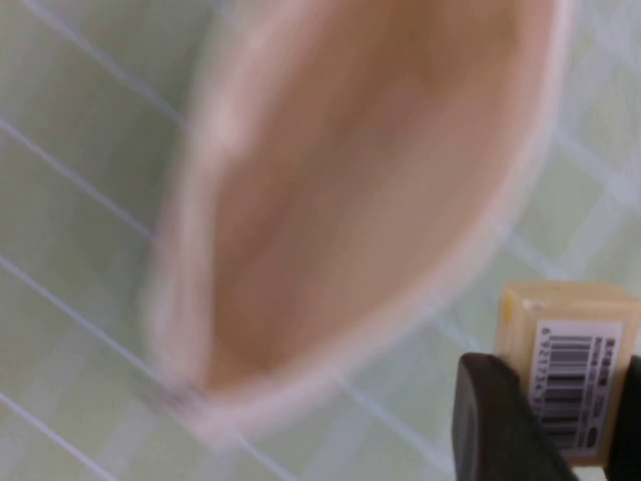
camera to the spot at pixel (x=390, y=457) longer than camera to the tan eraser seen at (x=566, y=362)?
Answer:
yes
